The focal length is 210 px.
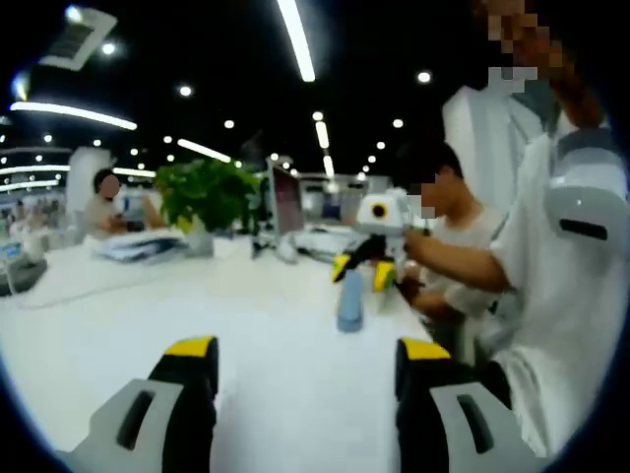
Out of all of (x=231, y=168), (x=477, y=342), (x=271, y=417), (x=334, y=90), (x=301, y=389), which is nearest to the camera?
(x=271, y=417)

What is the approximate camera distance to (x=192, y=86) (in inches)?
89.54

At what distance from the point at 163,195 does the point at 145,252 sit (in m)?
0.156

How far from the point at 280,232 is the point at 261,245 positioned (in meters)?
0.073

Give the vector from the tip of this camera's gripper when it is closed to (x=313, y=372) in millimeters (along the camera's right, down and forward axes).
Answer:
(1, 54, 22)

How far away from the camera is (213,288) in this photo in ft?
0.990

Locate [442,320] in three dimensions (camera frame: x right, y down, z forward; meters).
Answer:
(0.393, 0.237, 0.526)

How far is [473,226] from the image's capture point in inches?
17.42

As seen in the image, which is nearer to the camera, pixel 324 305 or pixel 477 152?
pixel 324 305

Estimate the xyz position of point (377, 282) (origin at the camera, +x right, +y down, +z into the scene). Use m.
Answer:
(0.075, 0.047, 0.242)

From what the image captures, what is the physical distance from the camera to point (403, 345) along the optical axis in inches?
3.92

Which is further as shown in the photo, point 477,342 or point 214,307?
point 477,342

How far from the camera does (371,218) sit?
33.3 cm

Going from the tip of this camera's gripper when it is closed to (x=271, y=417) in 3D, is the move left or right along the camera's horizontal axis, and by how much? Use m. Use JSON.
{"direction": "left", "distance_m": 0.026}

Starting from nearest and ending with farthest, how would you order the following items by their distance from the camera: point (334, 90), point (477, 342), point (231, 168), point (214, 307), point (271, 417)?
point (271, 417), point (214, 307), point (477, 342), point (231, 168), point (334, 90)

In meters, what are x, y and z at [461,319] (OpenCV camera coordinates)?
(0.444, 0.231, 0.490)

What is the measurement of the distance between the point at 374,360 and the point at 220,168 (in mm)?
539

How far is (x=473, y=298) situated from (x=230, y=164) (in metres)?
0.756

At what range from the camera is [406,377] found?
0.239 ft

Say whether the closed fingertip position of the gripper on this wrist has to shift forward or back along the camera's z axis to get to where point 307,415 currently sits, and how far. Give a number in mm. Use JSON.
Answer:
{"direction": "back", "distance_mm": 23}

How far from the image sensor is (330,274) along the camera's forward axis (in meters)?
0.416

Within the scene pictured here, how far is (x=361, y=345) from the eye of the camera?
185 mm

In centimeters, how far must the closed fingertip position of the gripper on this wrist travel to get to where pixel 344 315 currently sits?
7.6

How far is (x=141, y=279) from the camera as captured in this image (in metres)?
0.287

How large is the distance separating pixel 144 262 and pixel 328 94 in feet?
12.000

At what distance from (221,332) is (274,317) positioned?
0.066 m

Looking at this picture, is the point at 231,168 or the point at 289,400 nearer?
the point at 289,400
